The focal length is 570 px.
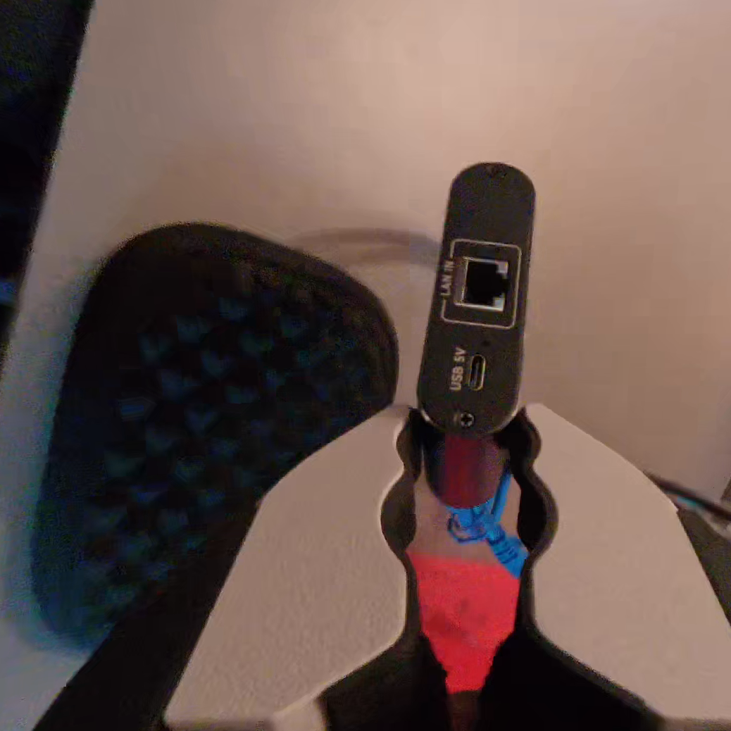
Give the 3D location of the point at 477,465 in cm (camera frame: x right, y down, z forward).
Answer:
(2.7, 2.4, 12.6)

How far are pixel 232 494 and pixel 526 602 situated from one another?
0.619 ft

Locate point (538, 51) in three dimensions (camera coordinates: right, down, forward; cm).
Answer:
(8.7, -14.6, 28.3)

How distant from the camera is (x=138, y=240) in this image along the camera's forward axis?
0.22 meters

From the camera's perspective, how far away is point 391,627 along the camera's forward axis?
7.0 cm

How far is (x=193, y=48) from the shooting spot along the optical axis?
222mm

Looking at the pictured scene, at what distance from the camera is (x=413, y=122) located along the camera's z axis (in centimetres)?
26.3

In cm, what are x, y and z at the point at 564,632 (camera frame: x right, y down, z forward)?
(2.6, 3.4, 6.5)

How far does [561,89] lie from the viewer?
0.29 metres

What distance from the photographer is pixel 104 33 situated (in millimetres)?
211

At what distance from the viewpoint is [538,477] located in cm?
9.5

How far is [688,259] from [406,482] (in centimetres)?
36.4

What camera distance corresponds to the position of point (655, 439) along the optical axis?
0.41 m

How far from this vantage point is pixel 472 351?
11.7 cm
